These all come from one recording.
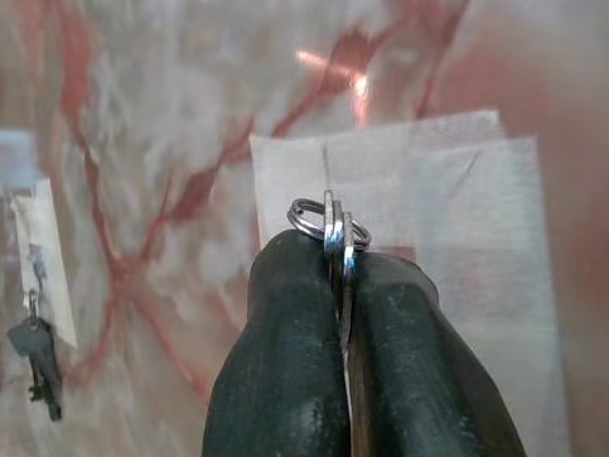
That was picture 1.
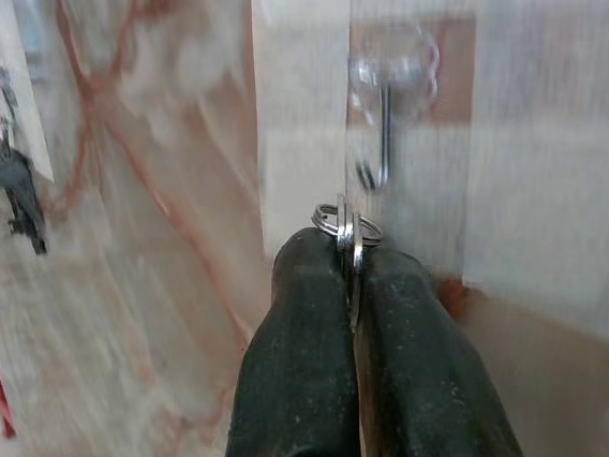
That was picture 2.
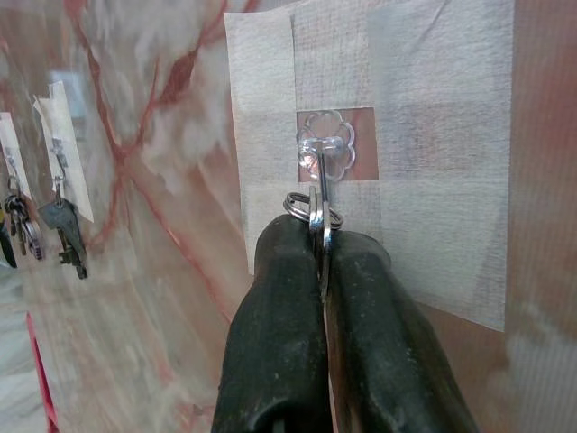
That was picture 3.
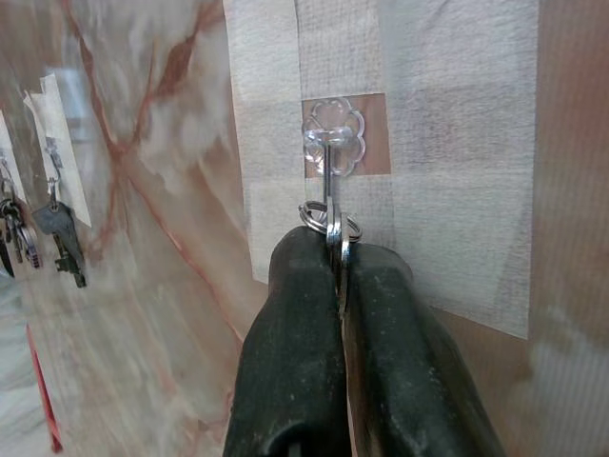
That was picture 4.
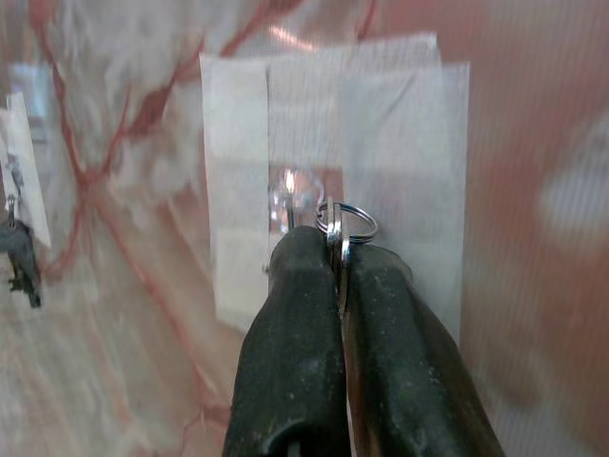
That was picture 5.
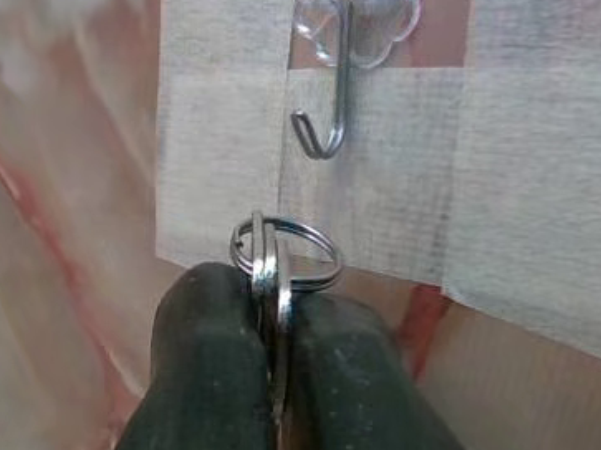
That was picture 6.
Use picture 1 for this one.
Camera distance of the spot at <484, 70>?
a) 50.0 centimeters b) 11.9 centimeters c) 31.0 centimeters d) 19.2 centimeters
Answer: b
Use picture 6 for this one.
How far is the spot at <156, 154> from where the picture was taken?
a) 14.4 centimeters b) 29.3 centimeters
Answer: a
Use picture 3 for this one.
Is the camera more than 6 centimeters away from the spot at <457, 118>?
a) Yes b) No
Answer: a
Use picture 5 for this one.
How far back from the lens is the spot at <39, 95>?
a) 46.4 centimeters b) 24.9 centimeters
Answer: b
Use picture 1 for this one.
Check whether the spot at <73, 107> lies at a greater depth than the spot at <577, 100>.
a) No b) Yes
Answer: b
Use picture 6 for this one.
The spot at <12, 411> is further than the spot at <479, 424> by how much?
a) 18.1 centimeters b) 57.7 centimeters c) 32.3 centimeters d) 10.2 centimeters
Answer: d
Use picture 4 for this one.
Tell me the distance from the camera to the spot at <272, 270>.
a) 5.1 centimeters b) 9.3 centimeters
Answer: b
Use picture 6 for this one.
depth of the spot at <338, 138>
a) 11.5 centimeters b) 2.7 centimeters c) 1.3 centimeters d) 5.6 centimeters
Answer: a
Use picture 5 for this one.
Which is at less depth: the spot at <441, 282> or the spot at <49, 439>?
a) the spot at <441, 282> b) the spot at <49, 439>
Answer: a
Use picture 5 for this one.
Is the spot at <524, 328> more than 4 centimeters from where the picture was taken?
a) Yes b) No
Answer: a
